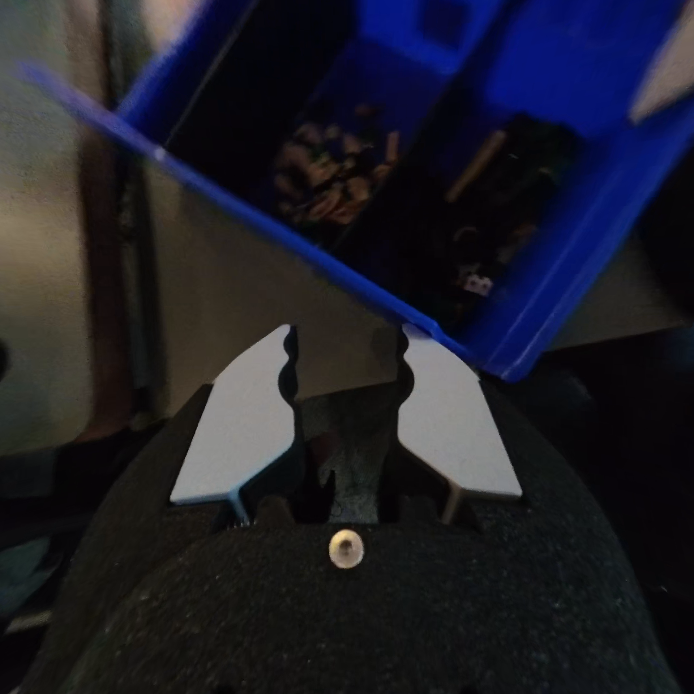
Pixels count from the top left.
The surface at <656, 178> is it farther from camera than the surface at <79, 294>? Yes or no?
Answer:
no
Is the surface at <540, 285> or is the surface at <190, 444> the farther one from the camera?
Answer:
surface at <540, 285>
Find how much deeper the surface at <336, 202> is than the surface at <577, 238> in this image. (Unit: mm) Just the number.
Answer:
89
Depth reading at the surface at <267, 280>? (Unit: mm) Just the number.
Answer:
226
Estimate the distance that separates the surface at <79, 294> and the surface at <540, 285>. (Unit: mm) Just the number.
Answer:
273
